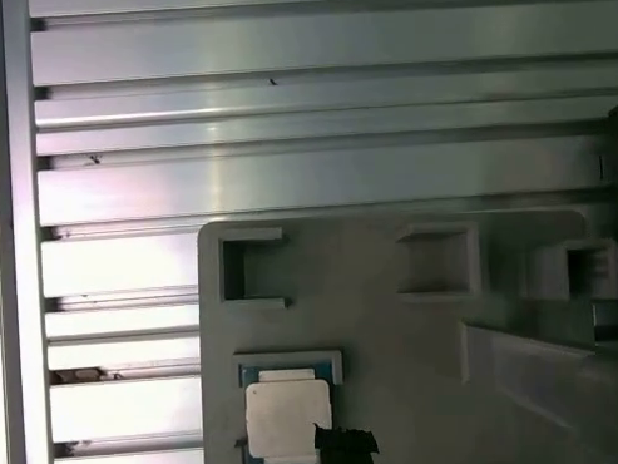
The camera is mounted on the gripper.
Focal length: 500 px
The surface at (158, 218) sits twenty-eight centimetres from the camera.
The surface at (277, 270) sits twenty-seven centimetres from the camera.
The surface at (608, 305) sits twenty-eight centimetres from the camera.
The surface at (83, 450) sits twenty-seven centimetres from the camera.
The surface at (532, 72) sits twenty-nine centimetres from the camera.
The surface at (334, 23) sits twenty-nine centimetres from the camera.
